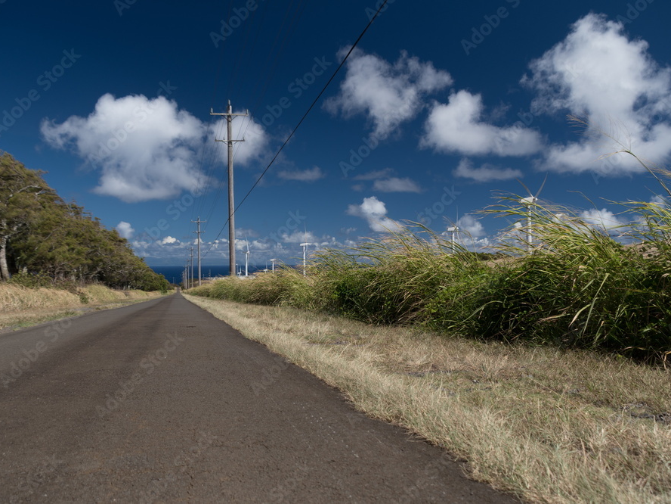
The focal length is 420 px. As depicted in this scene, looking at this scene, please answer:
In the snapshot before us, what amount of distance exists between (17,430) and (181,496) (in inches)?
69.4

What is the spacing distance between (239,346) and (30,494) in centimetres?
501

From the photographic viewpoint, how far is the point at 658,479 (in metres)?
2.06

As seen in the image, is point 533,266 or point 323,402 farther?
point 533,266

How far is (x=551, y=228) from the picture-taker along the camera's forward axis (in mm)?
5703

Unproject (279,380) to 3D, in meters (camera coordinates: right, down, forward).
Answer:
(-0.60, 1.36, 4.49)

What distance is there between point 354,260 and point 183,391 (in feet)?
24.9

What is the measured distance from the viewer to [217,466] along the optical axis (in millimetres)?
2381

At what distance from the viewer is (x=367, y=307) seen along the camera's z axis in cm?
977

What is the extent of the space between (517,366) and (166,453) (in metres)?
3.48

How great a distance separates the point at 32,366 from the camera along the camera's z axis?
5.36 metres

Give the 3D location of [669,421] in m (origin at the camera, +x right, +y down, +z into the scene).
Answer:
(2.22, 1.13, 2.84)

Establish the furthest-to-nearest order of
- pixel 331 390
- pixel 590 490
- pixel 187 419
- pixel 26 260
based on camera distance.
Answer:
pixel 26 260
pixel 331 390
pixel 187 419
pixel 590 490

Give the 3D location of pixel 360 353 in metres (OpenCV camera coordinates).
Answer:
(0.33, 1.34, 5.63)

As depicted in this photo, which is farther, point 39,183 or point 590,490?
point 39,183

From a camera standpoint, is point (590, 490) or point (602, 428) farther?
point (602, 428)

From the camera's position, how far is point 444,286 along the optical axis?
695 cm

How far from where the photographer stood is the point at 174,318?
14037 mm

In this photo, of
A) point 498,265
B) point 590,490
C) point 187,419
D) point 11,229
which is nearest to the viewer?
point 590,490

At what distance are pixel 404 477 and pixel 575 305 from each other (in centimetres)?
385

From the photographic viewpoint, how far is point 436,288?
7.55 m

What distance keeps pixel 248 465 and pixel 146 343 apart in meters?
5.85

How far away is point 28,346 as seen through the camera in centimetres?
724
